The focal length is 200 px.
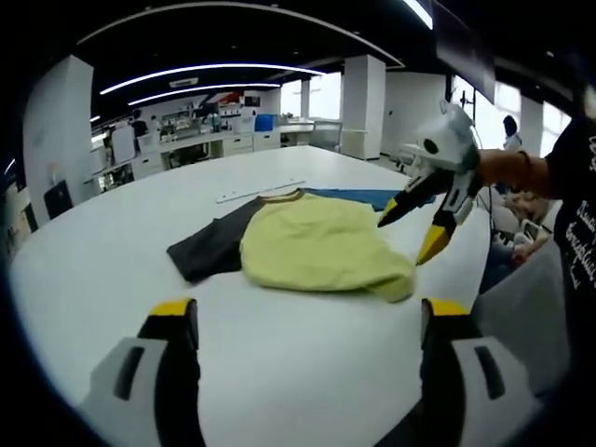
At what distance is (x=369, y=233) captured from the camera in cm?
38.2

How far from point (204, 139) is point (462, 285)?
2.79 meters

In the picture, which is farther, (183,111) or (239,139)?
(183,111)

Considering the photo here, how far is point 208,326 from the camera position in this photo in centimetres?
19.6

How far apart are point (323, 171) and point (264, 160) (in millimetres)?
321

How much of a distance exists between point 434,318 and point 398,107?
5649 mm

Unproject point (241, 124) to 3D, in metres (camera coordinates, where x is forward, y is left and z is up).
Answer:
(2.269, 0.855, 1.237)

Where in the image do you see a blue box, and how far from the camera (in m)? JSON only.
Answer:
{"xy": [264, 122], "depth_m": 2.480}

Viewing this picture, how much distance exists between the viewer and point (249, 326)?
206mm

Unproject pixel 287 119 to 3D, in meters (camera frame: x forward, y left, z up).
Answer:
(4.986, 0.545, 2.763)

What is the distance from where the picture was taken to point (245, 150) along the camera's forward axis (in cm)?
232.9

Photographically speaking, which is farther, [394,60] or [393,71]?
[393,71]

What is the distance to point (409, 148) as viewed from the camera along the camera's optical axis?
2055mm

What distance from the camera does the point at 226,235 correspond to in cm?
35.5

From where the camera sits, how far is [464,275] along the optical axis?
0.27 metres

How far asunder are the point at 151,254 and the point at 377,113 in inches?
197.93

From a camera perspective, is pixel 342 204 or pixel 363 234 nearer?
pixel 363 234

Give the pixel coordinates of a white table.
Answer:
[112, 251]

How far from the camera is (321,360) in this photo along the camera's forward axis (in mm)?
171
